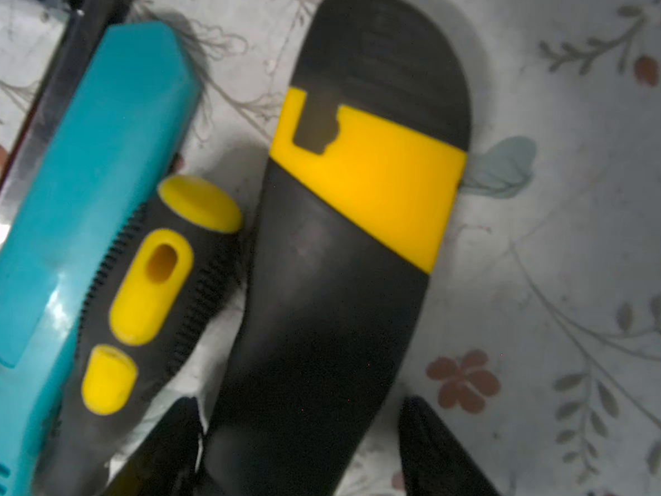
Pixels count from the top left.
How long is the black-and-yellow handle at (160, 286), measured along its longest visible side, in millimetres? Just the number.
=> 85
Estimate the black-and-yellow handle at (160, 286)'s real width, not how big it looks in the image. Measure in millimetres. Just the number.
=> 23
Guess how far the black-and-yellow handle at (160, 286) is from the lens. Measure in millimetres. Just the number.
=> 73
